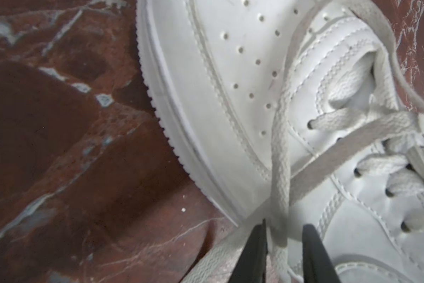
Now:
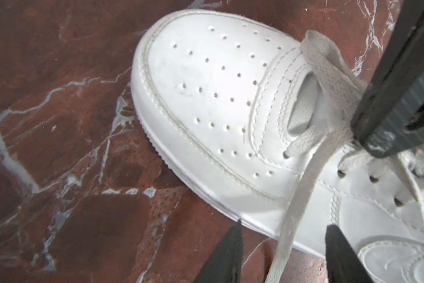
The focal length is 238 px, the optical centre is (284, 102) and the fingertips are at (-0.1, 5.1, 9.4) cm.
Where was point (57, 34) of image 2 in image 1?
out of view
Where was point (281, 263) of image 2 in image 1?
[227, 251]
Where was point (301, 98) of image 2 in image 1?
[352, 72]
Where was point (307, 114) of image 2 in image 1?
[348, 93]
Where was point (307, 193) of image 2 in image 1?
[317, 180]
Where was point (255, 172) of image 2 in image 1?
[263, 129]
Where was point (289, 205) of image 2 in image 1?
[282, 186]
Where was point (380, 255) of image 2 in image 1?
[356, 279]
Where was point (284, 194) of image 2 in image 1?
[283, 170]
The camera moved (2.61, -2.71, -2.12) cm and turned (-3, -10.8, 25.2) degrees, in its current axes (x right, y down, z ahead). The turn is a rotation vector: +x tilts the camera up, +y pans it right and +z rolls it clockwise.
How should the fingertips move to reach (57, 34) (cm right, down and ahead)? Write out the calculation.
Match in image 1: out of view, so can't triangulate
Depth ≈ 14.3 cm
Right of the camera ≈ -13.7 cm
Down from the camera ≈ -3.9 cm
Offset = (right, down, depth) − fingertips = (-13.7, -3.9, 14.3) − (-0.1, 5.1, 9.4) = (-13.6, -9.0, 4.9) cm
Would closing now pinch that exact spot? no
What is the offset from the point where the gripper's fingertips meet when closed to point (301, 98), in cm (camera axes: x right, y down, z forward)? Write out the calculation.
Match in image 1: (352, 72)
Lens distortion: small
Without the rotation = (352, 72) rotated by (3, 10.8, -25.2) degrees = (379, 19)
Disparity in y = 19 − 98 = -79 px
Pixels from centre = 19 − 102 = -83 px
Depth = (focal length × move down − pixels from centre × move ahead) ÷ disparity = (238 × (-2.71) − (-83) × (-2.12)) ÷ (-79) = (-644.98 − 175.96) ÷ (-79) = -820.94 ÷ (-79) = 10.4 cm
Right of the camera = (x − centre x) × depth ÷ focal length = (301 − 284) × 10.4 ÷ 238 = 0.7 cm
Down from the camera = (y − centre y) × depth ÷ focal length = (98 − 102) × 10.4 ÷ 238 = -0.2 cm
Offset = (right, down, depth) − fingertips = (0.7, -0.2, 10.4) − (-0.1, 5.1, 9.4) = (0.8, -5.3, 1.0) cm
Would closing now pinch that exact spot? no
